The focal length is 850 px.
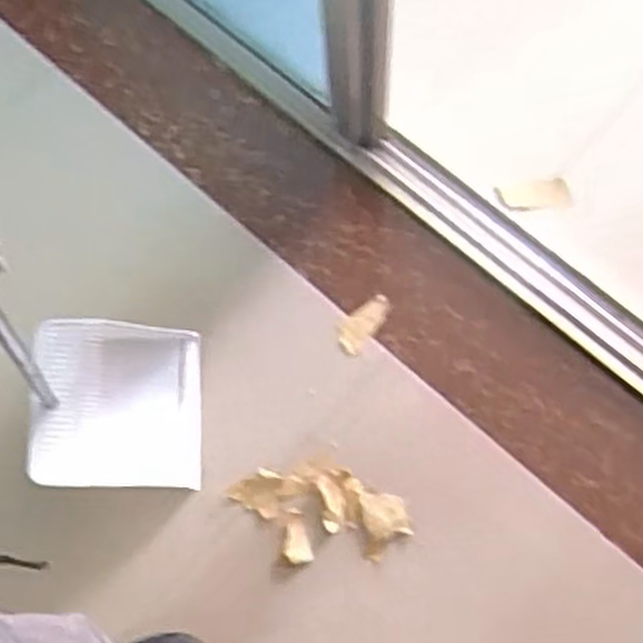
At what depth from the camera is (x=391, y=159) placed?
1.35m

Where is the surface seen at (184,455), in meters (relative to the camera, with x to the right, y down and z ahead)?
(-0.195, 0.191, 1.216)

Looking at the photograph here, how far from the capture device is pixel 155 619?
116.5cm

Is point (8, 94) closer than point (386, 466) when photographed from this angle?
No

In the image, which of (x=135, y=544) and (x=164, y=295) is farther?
(x=164, y=295)

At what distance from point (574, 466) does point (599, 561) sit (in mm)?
133

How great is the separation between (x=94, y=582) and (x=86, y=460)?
164mm

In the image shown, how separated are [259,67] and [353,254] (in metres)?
0.36

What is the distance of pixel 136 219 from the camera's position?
4.738ft

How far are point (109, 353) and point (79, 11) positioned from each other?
645 millimetres

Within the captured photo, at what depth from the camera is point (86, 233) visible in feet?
4.85

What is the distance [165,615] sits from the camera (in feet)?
3.84

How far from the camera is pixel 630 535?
116.5cm

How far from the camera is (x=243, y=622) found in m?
1.19

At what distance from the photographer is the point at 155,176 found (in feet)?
4.64

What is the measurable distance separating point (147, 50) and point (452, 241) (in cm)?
61.9

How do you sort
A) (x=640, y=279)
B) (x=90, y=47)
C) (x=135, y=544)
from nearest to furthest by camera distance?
1. (x=135, y=544)
2. (x=640, y=279)
3. (x=90, y=47)

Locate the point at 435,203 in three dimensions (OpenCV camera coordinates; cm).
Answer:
(18.0, -18.7, 133.0)

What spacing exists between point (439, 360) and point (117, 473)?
1.605ft

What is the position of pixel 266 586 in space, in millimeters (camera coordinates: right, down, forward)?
(-77, 372, 1190)

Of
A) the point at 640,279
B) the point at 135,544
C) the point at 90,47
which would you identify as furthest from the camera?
the point at 90,47

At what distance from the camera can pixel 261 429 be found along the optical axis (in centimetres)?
126.5

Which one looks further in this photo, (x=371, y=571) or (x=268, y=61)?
(x=268, y=61)
